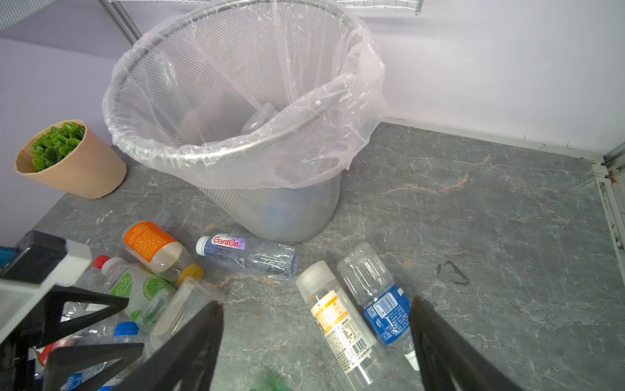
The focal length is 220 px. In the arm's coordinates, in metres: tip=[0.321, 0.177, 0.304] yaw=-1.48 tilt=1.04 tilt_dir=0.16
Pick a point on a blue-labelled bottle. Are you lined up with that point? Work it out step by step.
Blue-labelled bottle: at (382, 299)
Spot straight below the gripper: (334, 329)
Gap right in the picture ~ 0.068 m
Gap up in the picture ~ 0.033 m
Picture right, in the arm's axes = (cos(yaw), sin(yaw)) = (cos(-1.48), sin(-1.48)) = (0.091, -0.996)
Picture up, in the arm's axes = (-sin(yaw), cos(yaw)) = (0.996, 0.091)
Move = gap right * picture right + gap up * picture up = 0.068 * (0.091, -0.996) + 0.033 * (0.996, 0.091) = (0.039, -0.065) m
New position = tip + move = (0.321, 0.177) + (0.039, -0.065) = (0.360, 0.112) m
Distance to move = sqrt(0.039**2 + (-0.065)**2) = 0.076 m
Lined up (within 0.02 m)? 0.076 >= 0.02, so no
